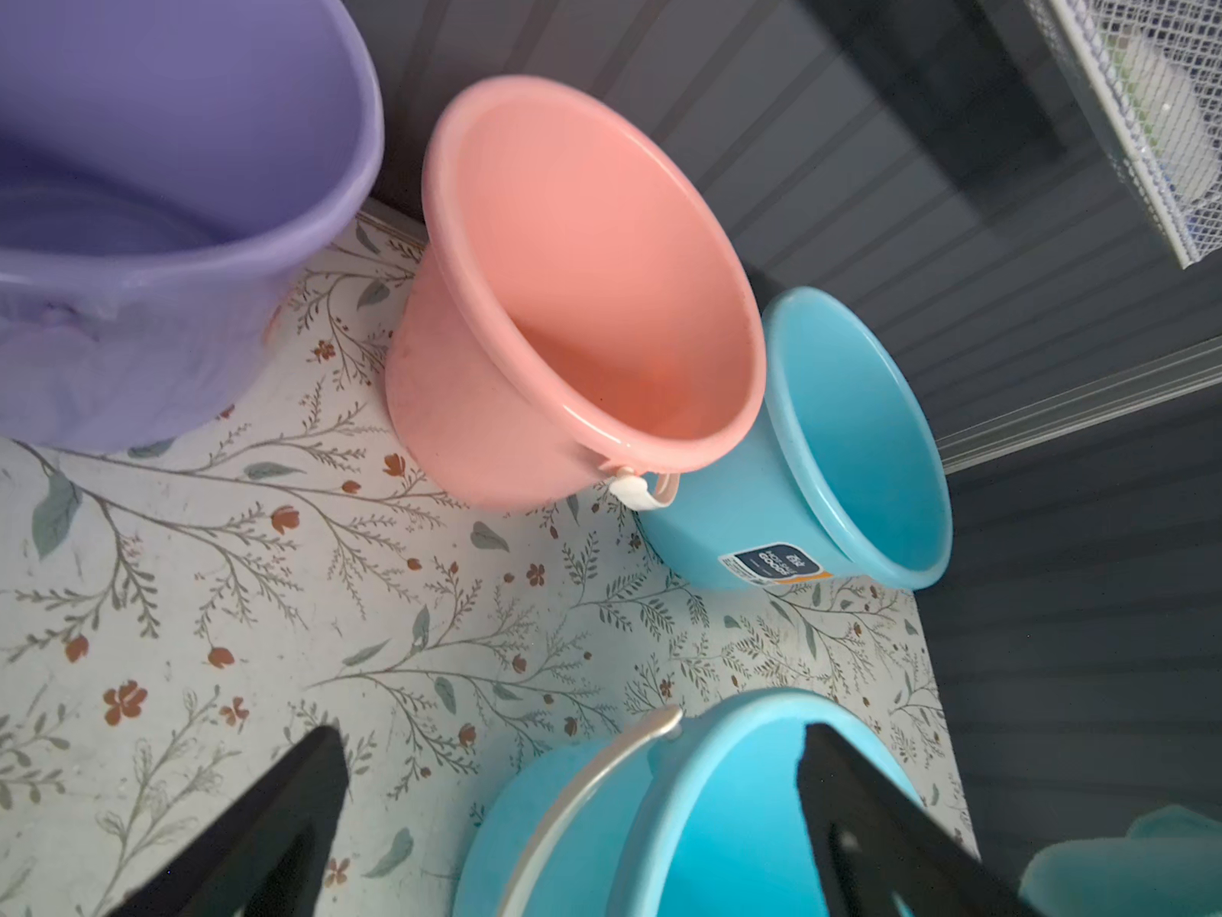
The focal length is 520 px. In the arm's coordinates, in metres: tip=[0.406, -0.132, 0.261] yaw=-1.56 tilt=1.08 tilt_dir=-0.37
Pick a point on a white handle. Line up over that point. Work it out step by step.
White handle: pixel (657, 724)
Where the gripper would land: (310, 751)
Error right in the picture ≈ 0.096 m
Error up in the picture ≈ 0.008 m
Picture right, in the arm's axes = (cos(yaw), sin(yaw)) = (cos(-1.56), sin(-1.56)) = (0.011, -1.000)
Picture up, in the arm's axes = (-sin(yaw), cos(yaw)) = (1.000, 0.011)
Move = error right × picture right + error up × picture up = 0.096 × (0.011, -1.000) + 0.008 × (1.000, 0.011) = (0.009, -0.096) m
Target = tip + move = (0.406, -0.132) + (0.009, -0.096) = (0.415, -0.228) m
Length of the move = √(0.009² + (-0.096)²) = 0.096 m
Already lined up (within 0.02 m)? 0.096 ≥ 0.02, so no
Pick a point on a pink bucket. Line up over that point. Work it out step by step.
Pink bucket: pixel (612, 322)
Where the gripper would land: (310, 751)
Error right in the picture ≈ 0.136 m
Error up in the picture ≈ 0.268 m
Picture right, in the arm's axes = (cos(yaw), sin(yaw)) = (cos(-1.56), sin(-1.56)) = (0.011, -1.000)
Picture up, in the arm's axes = (-sin(yaw), cos(yaw)) = (1.000, 0.011)
Move = error right × picture right + error up × picture up = 0.136 × (0.011, -1.000) + 0.268 × (1.000, 0.011) = (0.269, -0.133) m
Target = tip + move = (0.406, -0.132) + (0.269, -0.133) = (0.675, -0.265) m
Length of the move = √(0.269² + (-0.133)²) = 0.300 m
Already lined up (within 0.02 m)? 0.300 ≥ 0.02, so no
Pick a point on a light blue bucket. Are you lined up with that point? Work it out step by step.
Light blue bucket: pixel (825, 498)
Where the gripper would land: (310, 751)
Error right in the picture ≈ 0.219 m
Error up in the picture ≈ 0.121 m
Picture right, in the arm's axes = (cos(yaw), sin(yaw)) = (cos(-1.56), sin(-1.56)) = (0.011, -1.000)
Picture up, in the arm's axes = (-sin(yaw), cos(yaw)) = (1.000, 0.011)
Move = error right × picture right + error up × picture up = 0.219 × (0.011, -1.000) + 0.121 × (1.000, 0.011) = (0.123, -0.218) m
Target = tip + move = (0.406, -0.132) + (0.123, -0.218) = (0.529, -0.350) m
Length of the move = √(0.123² + (-0.218)²) = 0.250 m
Lined up (within 0.02 m)? 0.250 ≥ 0.02, so no
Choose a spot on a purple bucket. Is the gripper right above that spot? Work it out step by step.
Purple bucket: pixel (103, 166)
Where the gripper would land: (310, 751)
Error right in the picture ≈ -0.173 m
Error up in the picture ≈ 0.269 m
Picture right, in the arm's axes = (cos(yaw), sin(yaw)) = (cos(-1.56), sin(-1.56)) = (0.011, -1.000)
Picture up, in the arm's axes = (-sin(yaw), cos(yaw)) = (1.000, 0.011)
Move = error right × picture right + error up × picture up = -0.173 × (0.011, -1.000) + 0.269 × (1.000, 0.011) = (0.267, 0.176) m
Target = tip + move = (0.406, -0.132) + (0.267, 0.176) = (0.673, 0.044) m
Length of the move = √(0.267² + 0.176²) = 0.320 m
Lined up (within 0.02 m)? 0.320 ≥ 0.02, so no
